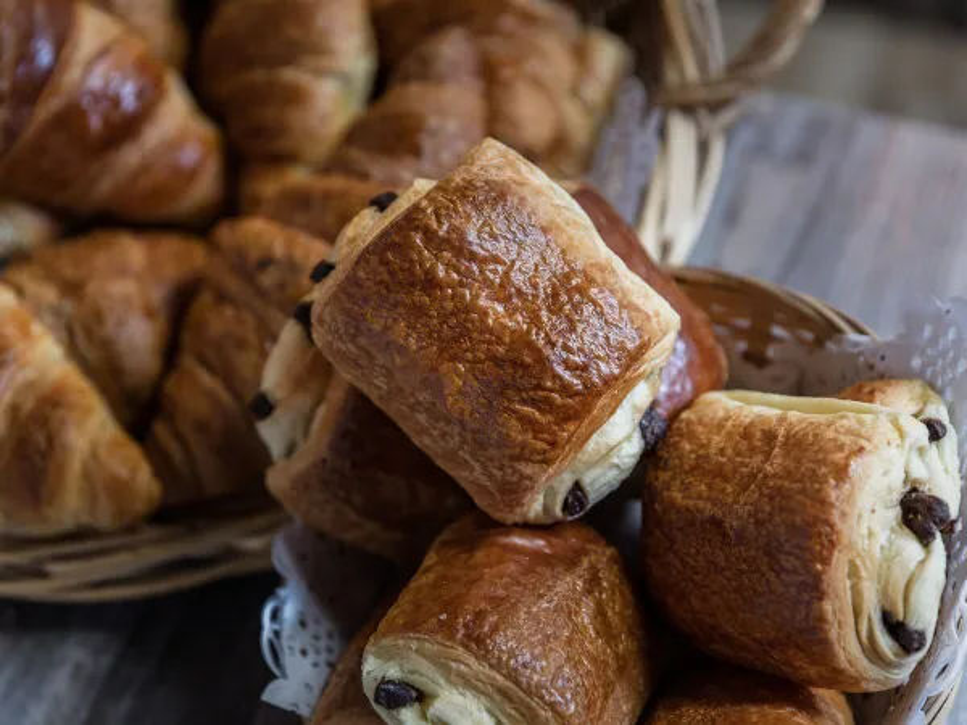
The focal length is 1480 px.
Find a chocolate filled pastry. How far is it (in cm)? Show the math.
Pixel: (500, 337)
Opposite edges: (394, 202), (619, 482)
Apparent size = √((619 − 394)² + (482 − 202)²) = 359 px
Real size ≈ 9.0 cm
Distance = focal length × real size / apparent size = 1480 × 9.0 / 359 = 37.1 cm
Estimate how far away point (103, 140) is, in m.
0.531
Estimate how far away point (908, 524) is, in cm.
36.4
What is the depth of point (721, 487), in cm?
37.8
